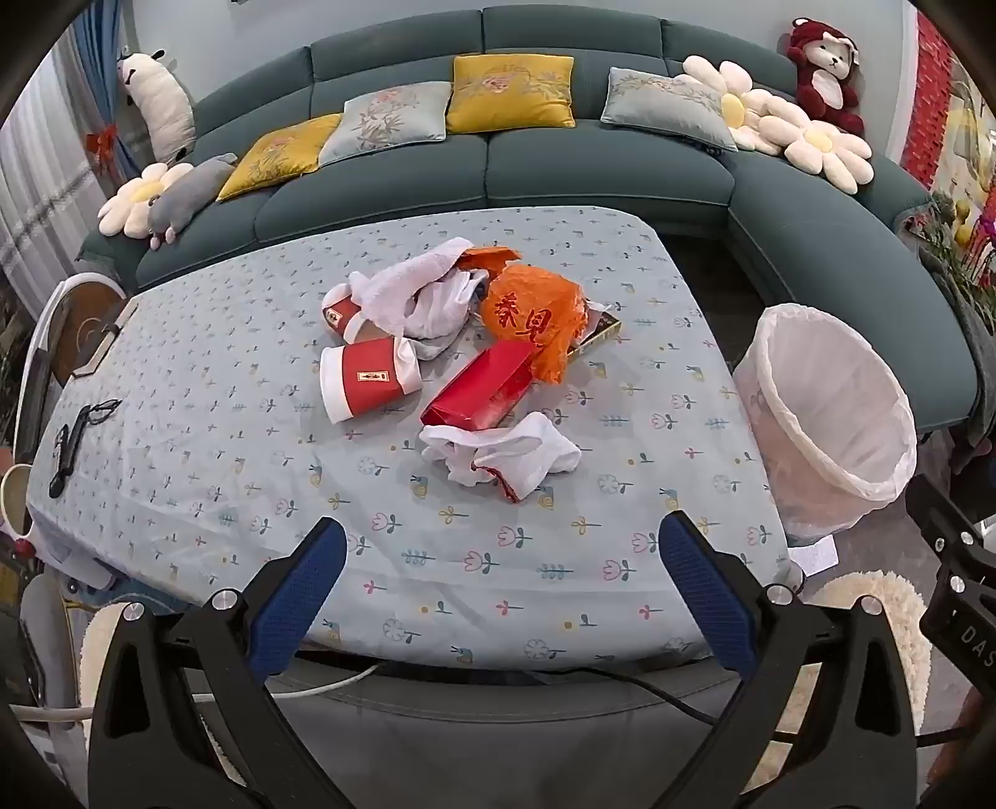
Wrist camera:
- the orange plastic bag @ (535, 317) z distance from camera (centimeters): 32.7
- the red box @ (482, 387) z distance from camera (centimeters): 28.8
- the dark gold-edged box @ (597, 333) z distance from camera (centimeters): 35.7
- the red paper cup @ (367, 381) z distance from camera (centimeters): 31.3
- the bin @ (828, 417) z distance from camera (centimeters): 39.0
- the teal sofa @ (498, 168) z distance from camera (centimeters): 84.4
